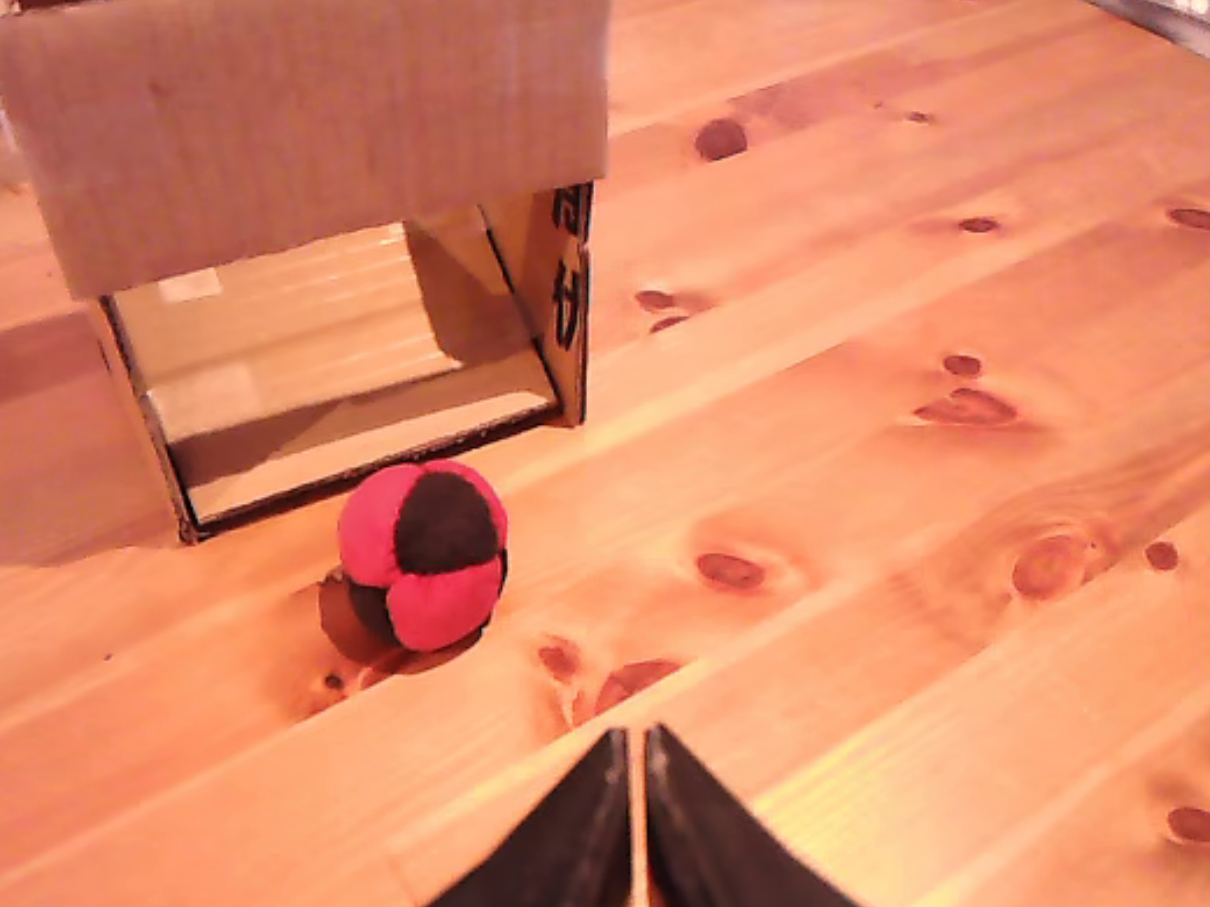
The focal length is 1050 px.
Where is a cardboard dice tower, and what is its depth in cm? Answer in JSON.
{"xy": [315, 170], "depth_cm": 28.2}
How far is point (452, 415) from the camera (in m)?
0.39
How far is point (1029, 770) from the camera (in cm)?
30.8
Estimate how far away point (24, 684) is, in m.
0.32
